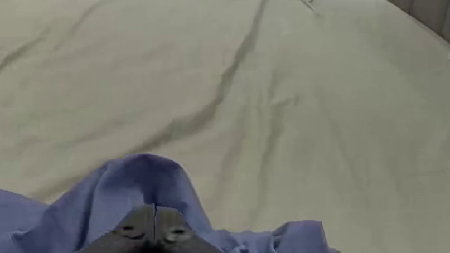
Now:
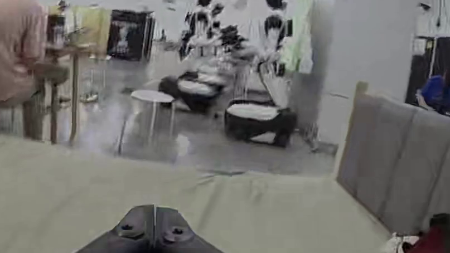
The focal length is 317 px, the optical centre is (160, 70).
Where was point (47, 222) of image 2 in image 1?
[85, 17]
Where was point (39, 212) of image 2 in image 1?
[75, 11]
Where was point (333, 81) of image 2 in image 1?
out of view
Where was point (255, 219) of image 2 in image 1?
[314, 15]
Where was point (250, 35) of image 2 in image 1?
out of view
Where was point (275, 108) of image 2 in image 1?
out of view
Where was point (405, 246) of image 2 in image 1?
out of view
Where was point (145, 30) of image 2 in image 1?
out of view
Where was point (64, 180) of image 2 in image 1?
out of view
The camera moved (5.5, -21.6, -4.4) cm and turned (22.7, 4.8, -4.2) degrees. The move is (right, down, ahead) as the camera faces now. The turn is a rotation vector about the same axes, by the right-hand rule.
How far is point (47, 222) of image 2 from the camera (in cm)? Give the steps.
Same point in image 1: (85, 17)
Lens distortion: too large to triangulate
Depth ≈ 62.6 cm
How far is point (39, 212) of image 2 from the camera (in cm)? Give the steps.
Same point in image 1: (75, 11)
Lens distortion: too large to triangulate
Depth ≈ 65.7 cm
